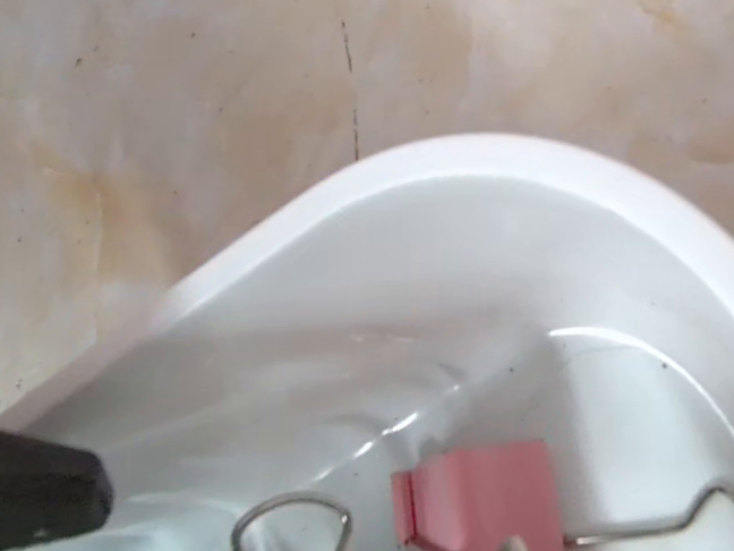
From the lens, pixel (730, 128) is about 14 cm away.
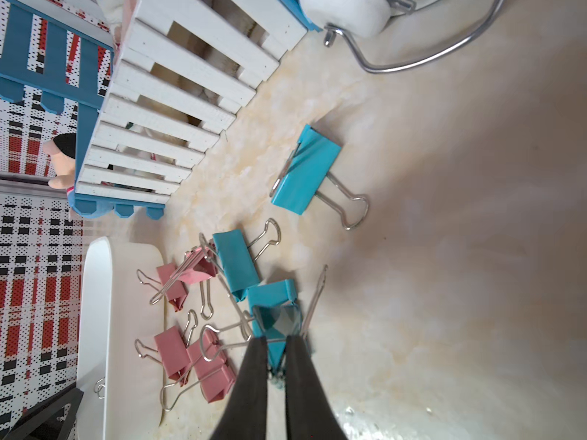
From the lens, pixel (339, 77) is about 17 cm away.
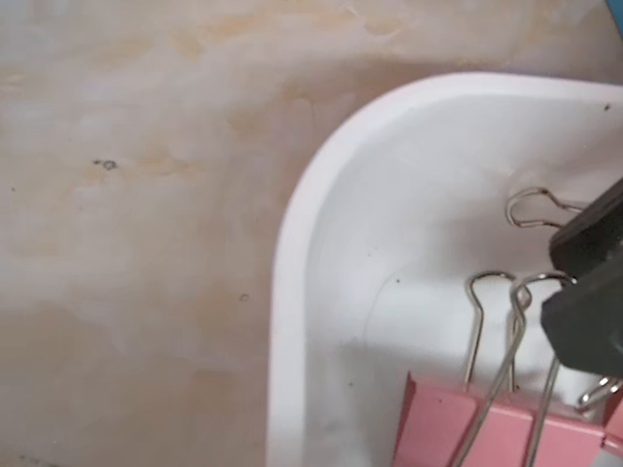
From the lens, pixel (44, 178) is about 19 cm away.
